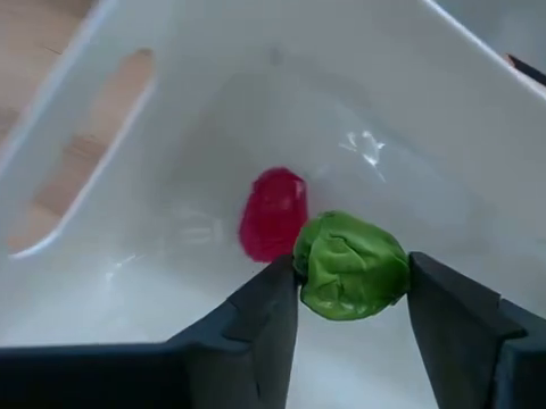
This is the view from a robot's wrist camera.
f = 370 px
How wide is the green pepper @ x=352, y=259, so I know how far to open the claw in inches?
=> 1.2 inches
